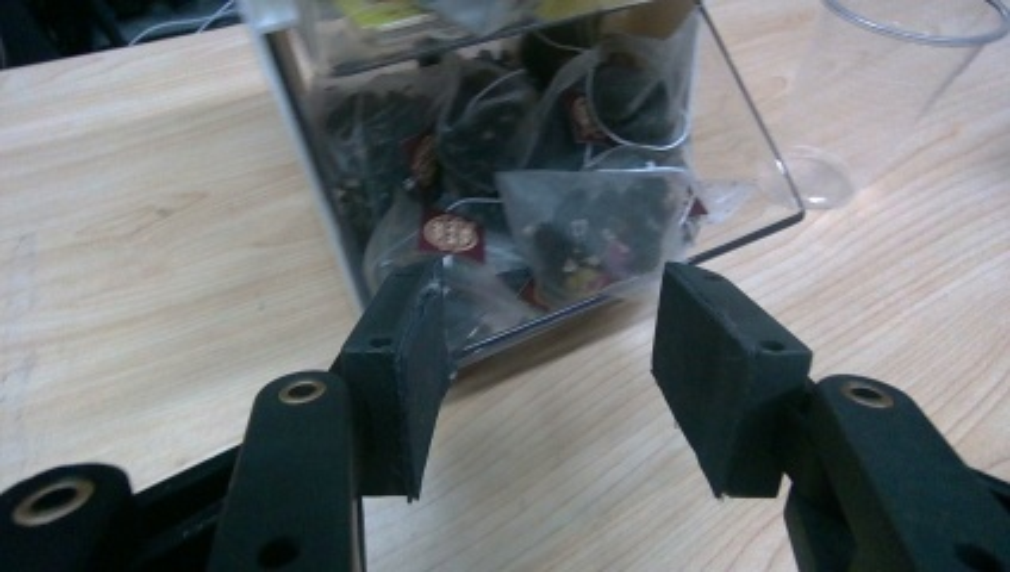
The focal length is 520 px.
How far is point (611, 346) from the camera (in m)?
0.215
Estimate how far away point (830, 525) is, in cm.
6.5
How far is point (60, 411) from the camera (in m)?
0.194
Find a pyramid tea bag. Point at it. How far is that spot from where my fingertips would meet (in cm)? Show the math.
Where the fingertips would meet: at (549, 320), depth: about 11.4 cm
Pyramid tea bag: at (589, 234), depth: about 14.6 cm
Ahead = object depth - fingertip depth = 14.6 - 11.4 = 3.2 cm
Right of the fingertips: about 1.4 cm
Down from the fingertips: about -2.2 cm
Straight-line distance = sqrt(ahead^2 + right^2 + down^2) = sqrt(3.2^2 + 1.4^2 + (-2.2)^2) = 4.1 cm
